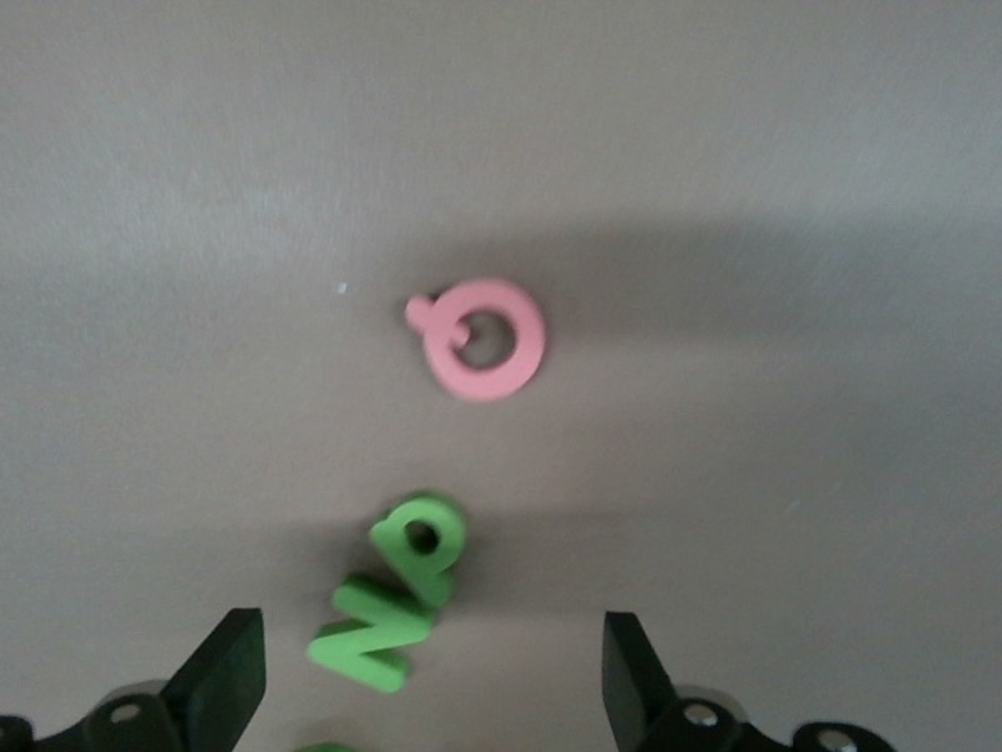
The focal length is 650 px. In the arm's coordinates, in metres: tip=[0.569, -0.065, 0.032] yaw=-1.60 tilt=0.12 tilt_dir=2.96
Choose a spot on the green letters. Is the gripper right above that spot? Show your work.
Green letters: at (399, 629)
Spot straight below the gripper: (440, 592)
Offset right in the image ≈ -0.014 m
Offset up in the image ≈ -0.012 m
Image right, in the arm's axes = (cos(yaw), sin(yaw)) = (cos(-1.60), sin(-1.60)) = (-0.029, -1.000)
Image up, in the arm's axes = (-sin(yaw), cos(yaw)) = (1.000, -0.029)
Move = offset right · image right + offset up · image up = -0.014 · (-0.029, -1.000) + (-0.012) · (1.000, -0.029) = (-0.012, 0.014) m
New position = tip + move = (0.569, -0.065) + (-0.012, 0.014) = (0.557, -0.051) m
Length of the move = √((-0.012)² + 0.014²) = 0.018 m
Lined up (within 0.02 m)? 0.018 < 0.02, so yes
